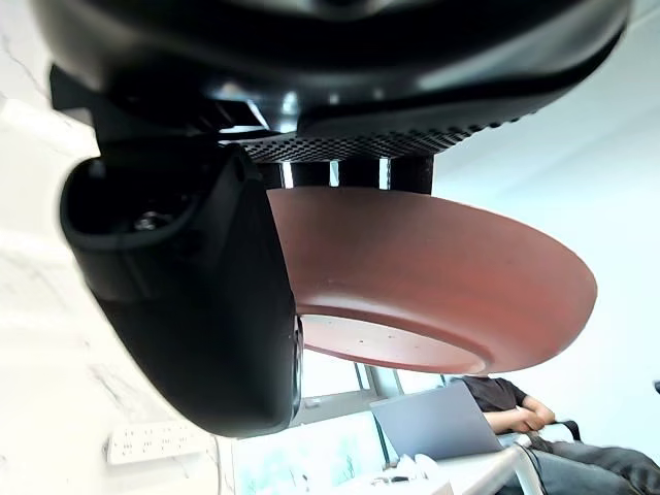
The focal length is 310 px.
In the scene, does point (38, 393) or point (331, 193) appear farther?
point (38, 393)

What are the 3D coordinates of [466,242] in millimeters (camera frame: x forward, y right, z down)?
(85, 36, -2)

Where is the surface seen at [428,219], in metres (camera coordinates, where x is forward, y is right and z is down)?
(0.084, 0.025, -0.008)

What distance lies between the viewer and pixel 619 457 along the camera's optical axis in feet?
3.681

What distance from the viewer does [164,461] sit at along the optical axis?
71.1 centimetres

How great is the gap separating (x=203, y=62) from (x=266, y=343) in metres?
0.050

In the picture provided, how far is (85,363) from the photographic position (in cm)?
68.6

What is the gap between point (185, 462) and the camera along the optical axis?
0.743 metres

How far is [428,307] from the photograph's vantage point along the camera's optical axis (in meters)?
0.087

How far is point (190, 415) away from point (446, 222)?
0.245 feet

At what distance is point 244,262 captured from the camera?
55mm

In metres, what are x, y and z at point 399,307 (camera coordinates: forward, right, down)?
(0.087, 0.018, 0.016)

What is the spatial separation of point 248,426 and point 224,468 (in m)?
0.947

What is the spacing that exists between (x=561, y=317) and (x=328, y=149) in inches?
3.60

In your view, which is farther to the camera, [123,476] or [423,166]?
[123,476]

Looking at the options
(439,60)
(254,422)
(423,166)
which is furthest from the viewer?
(423,166)

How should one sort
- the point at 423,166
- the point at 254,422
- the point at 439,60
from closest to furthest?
the point at 439,60 < the point at 254,422 < the point at 423,166

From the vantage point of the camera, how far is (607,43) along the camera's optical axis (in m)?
0.049

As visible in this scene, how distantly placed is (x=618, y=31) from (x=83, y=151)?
1217 millimetres

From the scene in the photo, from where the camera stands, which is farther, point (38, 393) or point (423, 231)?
point (38, 393)

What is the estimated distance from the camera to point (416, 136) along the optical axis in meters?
0.069

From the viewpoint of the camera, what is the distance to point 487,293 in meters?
0.090
